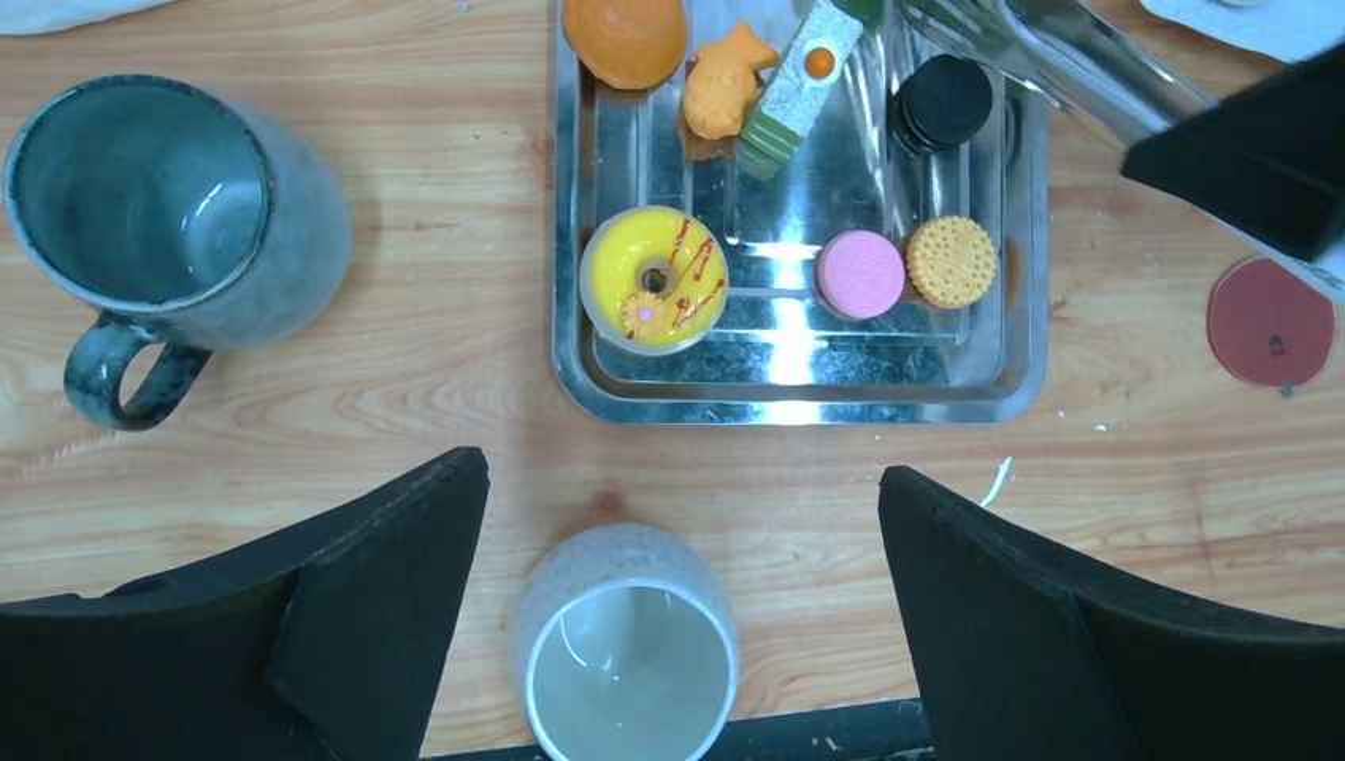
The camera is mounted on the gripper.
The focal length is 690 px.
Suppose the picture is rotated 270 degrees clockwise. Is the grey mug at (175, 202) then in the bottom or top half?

Bottom

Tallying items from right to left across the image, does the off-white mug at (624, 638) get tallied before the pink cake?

No

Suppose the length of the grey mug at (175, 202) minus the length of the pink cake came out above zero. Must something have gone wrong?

No

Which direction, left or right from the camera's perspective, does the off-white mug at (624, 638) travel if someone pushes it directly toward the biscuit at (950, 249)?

Right

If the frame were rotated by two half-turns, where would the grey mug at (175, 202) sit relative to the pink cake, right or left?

Left

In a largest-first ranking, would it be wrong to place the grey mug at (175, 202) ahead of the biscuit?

No

